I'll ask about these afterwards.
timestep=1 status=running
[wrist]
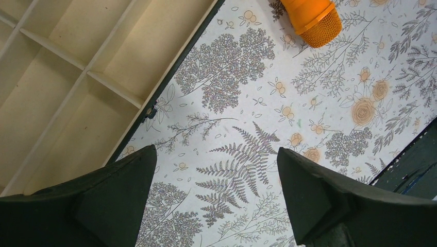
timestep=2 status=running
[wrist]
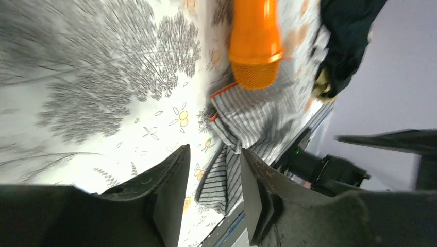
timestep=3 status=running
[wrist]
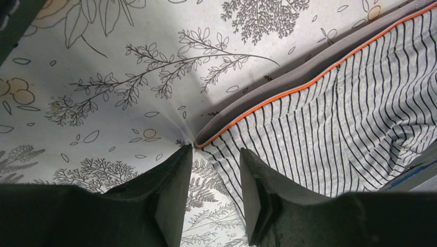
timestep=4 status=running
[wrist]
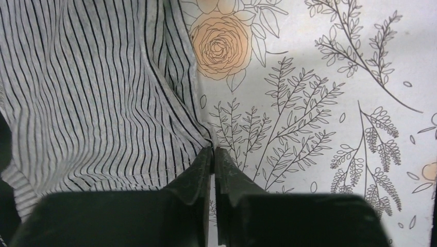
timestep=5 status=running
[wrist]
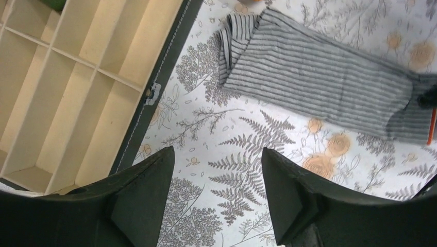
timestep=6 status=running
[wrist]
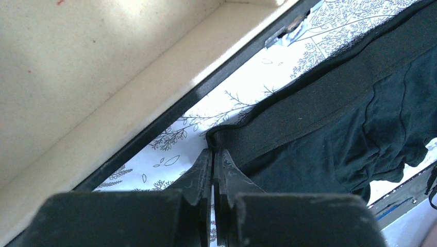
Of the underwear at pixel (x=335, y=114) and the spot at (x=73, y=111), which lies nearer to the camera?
The spot at (x=73, y=111)
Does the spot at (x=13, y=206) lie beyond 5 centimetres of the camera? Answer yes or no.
Yes
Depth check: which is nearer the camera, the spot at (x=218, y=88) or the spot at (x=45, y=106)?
The spot at (x=45, y=106)
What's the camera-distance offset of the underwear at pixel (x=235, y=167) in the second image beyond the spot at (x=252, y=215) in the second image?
15.9 centimetres
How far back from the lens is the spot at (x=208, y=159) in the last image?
11.4 centimetres
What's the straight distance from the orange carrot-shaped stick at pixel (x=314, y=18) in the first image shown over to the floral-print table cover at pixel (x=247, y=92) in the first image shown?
11.1 centimetres
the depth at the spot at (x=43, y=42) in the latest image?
8.6 centimetres
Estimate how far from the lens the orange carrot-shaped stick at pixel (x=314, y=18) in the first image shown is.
24.0 centimetres
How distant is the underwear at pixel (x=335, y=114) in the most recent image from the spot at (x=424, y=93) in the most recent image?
12.1 centimetres
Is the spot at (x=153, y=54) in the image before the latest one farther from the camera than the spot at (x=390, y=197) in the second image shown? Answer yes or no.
Yes
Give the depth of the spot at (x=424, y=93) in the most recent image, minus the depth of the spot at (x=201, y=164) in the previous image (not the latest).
-7.8 centimetres
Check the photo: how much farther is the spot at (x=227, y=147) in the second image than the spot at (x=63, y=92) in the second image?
14.8 centimetres
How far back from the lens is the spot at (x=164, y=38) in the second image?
15.4 centimetres
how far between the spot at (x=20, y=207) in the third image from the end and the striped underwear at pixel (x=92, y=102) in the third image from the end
13.0 centimetres
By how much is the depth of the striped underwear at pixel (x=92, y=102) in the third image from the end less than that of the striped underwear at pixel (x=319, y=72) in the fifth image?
10.3 centimetres
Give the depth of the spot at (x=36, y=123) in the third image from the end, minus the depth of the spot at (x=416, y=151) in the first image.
-17.4 centimetres
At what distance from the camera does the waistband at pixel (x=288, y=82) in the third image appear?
14.6 centimetres
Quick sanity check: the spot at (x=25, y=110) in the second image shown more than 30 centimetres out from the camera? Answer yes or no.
No
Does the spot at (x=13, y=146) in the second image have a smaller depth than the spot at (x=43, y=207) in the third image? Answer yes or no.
No
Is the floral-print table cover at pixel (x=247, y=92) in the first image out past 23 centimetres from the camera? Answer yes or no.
Yes
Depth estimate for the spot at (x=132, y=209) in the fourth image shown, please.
3.2 centimetres
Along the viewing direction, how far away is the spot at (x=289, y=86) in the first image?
29.6 centimetres
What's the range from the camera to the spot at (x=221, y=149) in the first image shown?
29.0 centimetres
